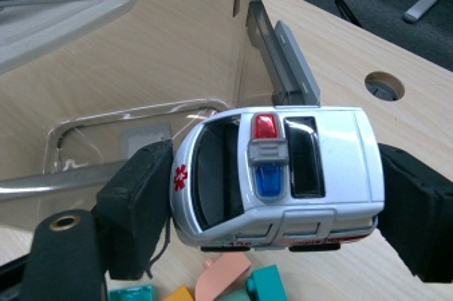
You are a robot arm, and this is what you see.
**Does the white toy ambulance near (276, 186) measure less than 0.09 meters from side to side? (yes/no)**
Yes.

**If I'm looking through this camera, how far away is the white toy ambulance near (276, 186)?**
0.071 meters.

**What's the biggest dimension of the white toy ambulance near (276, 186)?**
0.057 meters.

